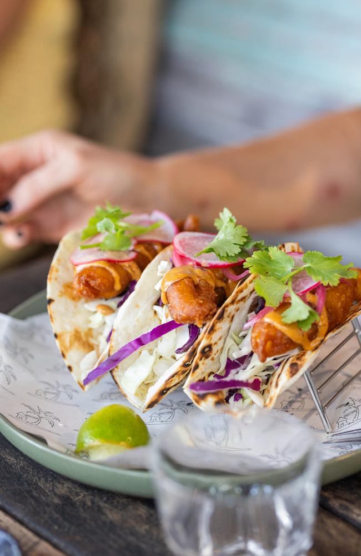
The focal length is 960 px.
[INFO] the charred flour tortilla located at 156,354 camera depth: 67.9 cm
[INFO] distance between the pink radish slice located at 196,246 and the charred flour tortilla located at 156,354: 8.2 cm
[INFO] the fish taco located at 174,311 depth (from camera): 64.1 cm
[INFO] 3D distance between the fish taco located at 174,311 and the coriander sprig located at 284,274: 7.7 cm
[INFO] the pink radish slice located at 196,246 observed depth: 68.4 cm
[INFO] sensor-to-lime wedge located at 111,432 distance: 60.3 cm
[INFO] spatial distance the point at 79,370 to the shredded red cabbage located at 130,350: 5.2 cm
